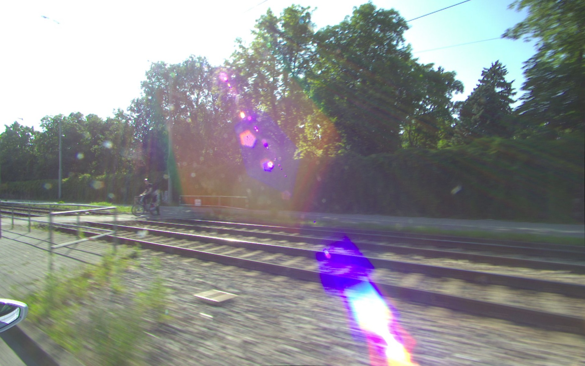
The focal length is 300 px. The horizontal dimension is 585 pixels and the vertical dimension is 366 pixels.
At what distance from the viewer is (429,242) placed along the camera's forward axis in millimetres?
8165

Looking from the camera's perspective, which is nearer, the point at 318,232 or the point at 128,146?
the point at 318,232

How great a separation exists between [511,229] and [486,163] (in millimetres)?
3409

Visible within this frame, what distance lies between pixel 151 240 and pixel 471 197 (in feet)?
41.5

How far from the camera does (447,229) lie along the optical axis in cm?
1017

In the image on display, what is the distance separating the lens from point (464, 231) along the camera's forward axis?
29.0 feet

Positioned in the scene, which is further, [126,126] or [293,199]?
[126,126]

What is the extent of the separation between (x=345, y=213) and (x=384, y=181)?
2.59m

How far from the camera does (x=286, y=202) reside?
18586 mm

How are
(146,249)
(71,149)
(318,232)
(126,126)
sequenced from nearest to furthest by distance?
(146,249), (318,232), (126,126), (71,149)

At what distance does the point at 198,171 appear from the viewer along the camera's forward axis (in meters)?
23.5

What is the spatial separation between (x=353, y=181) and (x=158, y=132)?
104 feet

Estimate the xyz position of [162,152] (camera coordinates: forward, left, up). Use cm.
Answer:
(2922, 1270, 335)

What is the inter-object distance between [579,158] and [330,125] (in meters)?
13.3

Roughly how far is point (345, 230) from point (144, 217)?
10.5m

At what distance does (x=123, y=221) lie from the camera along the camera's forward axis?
13.8 metres

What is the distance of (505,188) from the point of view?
1215 cm

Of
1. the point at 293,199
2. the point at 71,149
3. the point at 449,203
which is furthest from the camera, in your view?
the point at 71,149

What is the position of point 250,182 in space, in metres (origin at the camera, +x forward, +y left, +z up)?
(20.13, 2.82, 0.36)

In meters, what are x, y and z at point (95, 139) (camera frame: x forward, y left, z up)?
(48.47, 31.94, 7.61)

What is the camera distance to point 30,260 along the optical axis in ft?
20.2

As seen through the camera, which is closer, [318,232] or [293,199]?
[318,232]

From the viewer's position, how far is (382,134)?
22.6m
